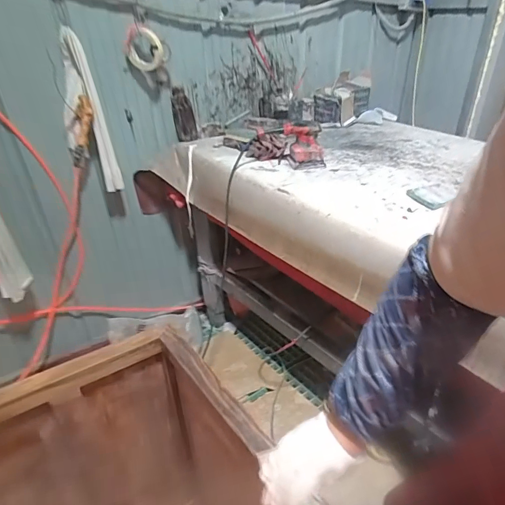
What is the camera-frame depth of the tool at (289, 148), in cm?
119.1
